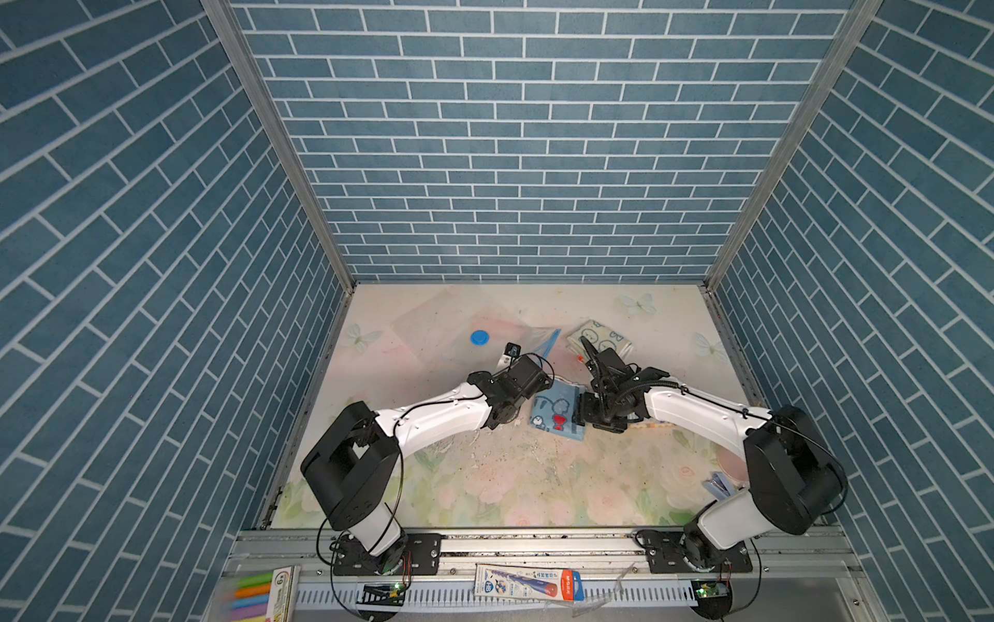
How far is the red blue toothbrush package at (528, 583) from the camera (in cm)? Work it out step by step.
Actual size ≈ 20.4 cm
Edge pixels: (474, 579), (581, 587)
Size in pixels = sqrt((581 - 474)^2 + (587 - 579)^2) = 107 px
Focal length ≈ 380 px
Depth = focal length * actual size / size in pixels = 380 * 20.4 / 107 = 72.4 cm
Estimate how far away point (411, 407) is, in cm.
52.0
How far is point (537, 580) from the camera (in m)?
0.71
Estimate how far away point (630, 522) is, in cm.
79.7
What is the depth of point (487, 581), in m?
0.71
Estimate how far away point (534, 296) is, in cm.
122.5
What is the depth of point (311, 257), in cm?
107.2
